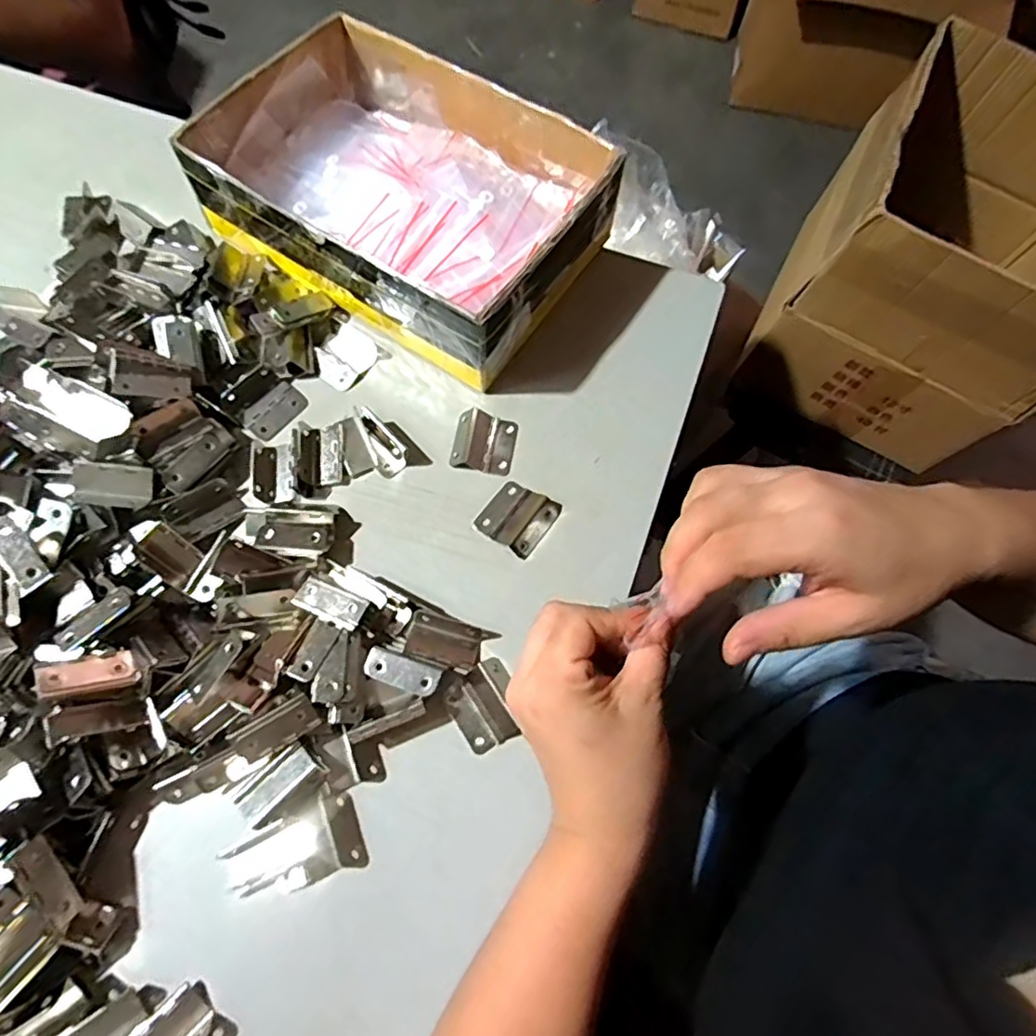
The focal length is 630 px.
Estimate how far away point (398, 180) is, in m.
0.408
